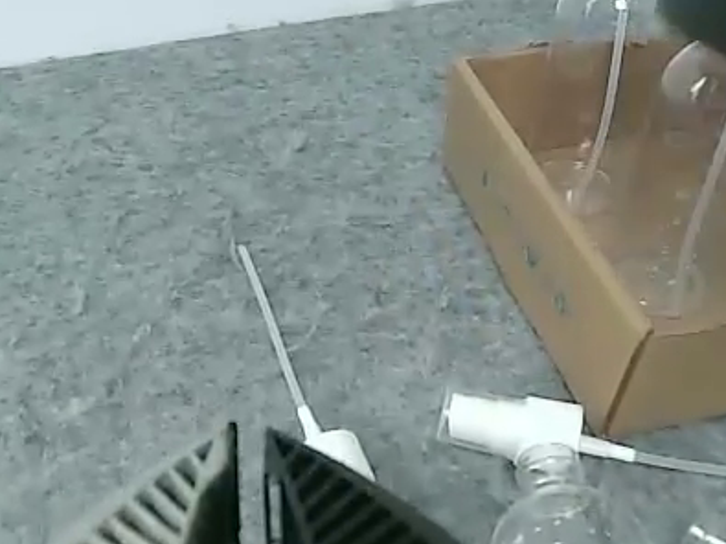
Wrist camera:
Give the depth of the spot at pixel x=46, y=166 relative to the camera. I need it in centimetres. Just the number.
39.8
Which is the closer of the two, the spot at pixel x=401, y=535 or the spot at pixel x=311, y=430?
spot at pixel x=401, y=535
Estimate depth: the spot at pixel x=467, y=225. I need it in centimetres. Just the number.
37.0
